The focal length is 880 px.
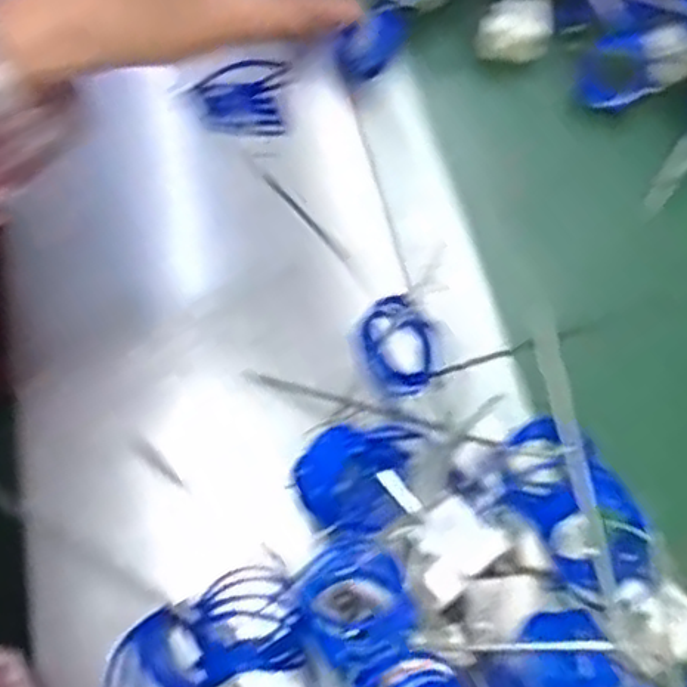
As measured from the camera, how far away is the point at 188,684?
411 mm

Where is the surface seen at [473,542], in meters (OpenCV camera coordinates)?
(0.053, 0.080, 0.399)

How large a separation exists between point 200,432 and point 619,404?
317 mm

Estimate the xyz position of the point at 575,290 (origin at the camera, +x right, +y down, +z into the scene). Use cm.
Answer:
(14.8, -3.8, 58.5)

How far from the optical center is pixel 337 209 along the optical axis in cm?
68.5

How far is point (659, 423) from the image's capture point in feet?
1.984

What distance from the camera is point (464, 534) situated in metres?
0.401

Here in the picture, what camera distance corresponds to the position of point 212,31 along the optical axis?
1.027ft

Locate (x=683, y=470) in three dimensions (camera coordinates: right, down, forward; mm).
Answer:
(214, 75, 604)

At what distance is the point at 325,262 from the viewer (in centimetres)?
70.0

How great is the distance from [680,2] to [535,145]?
0.128m

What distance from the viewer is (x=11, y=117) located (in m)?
0.313

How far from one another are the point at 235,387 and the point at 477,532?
1.184 ft

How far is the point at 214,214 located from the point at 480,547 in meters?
0.339

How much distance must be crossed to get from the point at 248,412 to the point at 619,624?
0.352 m

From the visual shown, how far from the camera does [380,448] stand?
42.5 centimetres

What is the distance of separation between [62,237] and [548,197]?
322 millimetres

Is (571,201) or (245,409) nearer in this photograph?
(571,201)

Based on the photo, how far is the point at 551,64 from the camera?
58.0cm
